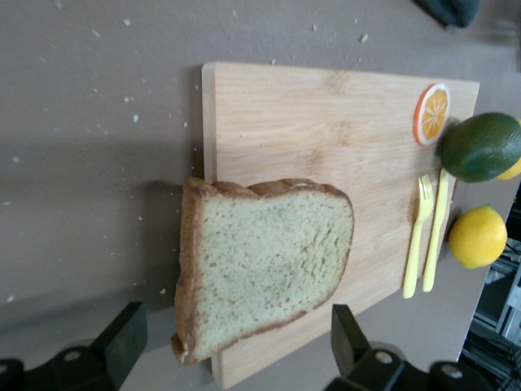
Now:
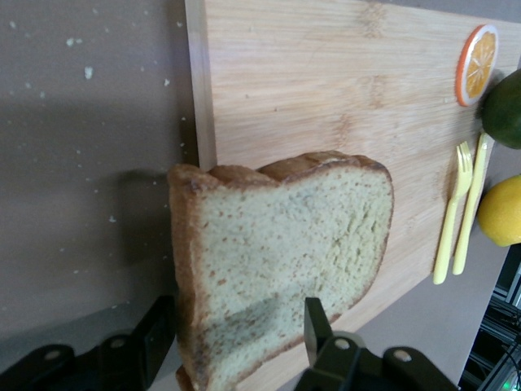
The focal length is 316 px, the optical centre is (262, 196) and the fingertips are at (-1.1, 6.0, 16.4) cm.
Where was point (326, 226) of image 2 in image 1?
[296, 235]
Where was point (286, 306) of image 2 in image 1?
[261, 295]
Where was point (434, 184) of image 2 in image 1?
[399, 208]
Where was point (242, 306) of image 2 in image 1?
[226, 287]
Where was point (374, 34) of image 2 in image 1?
[340, 93]
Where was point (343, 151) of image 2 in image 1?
[314, 178]
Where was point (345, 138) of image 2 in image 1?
[316, 167]
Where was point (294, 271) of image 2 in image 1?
[268, 267]
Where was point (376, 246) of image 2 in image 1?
[338, 258]
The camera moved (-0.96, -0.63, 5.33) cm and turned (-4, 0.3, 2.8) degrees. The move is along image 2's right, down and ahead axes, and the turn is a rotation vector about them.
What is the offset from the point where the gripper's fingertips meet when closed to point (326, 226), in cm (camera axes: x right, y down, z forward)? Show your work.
Match in image 1: (296, 235)
Lens distortion: small
With the camera's turn undone = (296, 235) rotated by (4, -0.3, -2.8) degrees = (295, 211)
Parallax in x = 295 - 326 = -31 px
Pixels from centre = 295 - 262 = 33 px
Depth = (focal length × move right - pixels from centre × move ahead) / parallax = (316 × (-0.96) - 33 × 5.33) / (-31) = (-303.36 - 175.89) / (-31) = -479.25 / (-31) = 15.5 cm
Right of the camera = (x - centre x) × depth / focal length = (326 - 262) × 15.5 / 316 = 3.1 cm
Down from the camera = (y - centre y) × depth / focal length = (226 - 196) × 15.5 / 316 = 1.5 cm
From the fingertips = (right, down, depth) - fingertips = (3.1, 1.5, 15.5) - (-1.1, 6.0, 16.4) = (4.2, -4.5, -0.9) cm
Would the fingertips close on that exact spot? no
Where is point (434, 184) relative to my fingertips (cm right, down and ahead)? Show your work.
Match in image 1: (399, 208)
Lens distortion: small
With the camera's turn undone = (399, 208) rotated by (4, -0.3, -2.8) degrees = (397, 179)
Parallax in x = 397 - 434 = -37 px
Pixels from centre = 397 - 262 = 135 px
Depth = (focal length × move right - pixels from centre × move ahead) / parallax = (316 × (-0.96) - 135 × 5.33) / (-37) = (-303.36 - 719.55) / (-37) = -1022.91 / (-37) = 27.6 cm
Right of the camera = (x - centre x) × depth / focal length = (434 - 262) × 27.6 / 316 = 15.0 cm
Down from the camera = (y - centre y) × depth / focal length = (184 - 196) × 27.6 / 316 = -1.0 cm
From the fingertips = (right, down, depth) - fingertips = (15.0, -1.0, 27.6) - (-1.1, 6.0, 16.4) = (16.1, -7.0, 11.2) cm
Would the fingertips close on that exact spot? no
